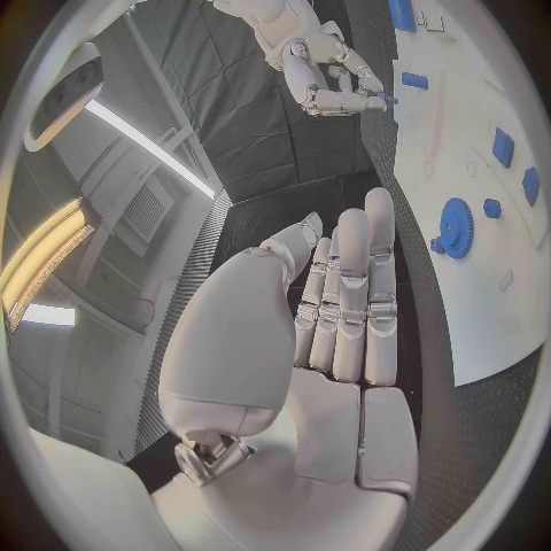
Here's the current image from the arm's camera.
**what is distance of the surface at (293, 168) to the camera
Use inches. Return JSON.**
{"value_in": 45.5}

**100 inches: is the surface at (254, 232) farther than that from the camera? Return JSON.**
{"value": false}

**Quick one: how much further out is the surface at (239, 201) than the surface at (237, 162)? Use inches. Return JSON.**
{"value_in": 12.4}

